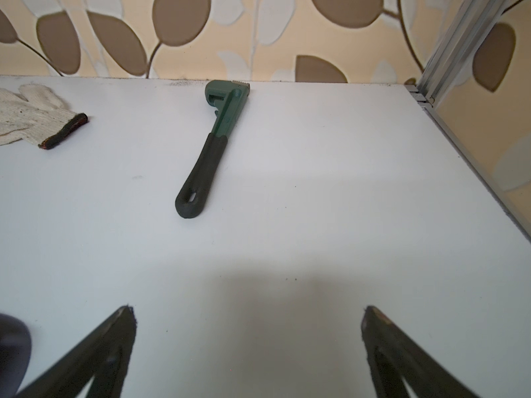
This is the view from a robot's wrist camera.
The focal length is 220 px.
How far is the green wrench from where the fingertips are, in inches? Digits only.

11.6

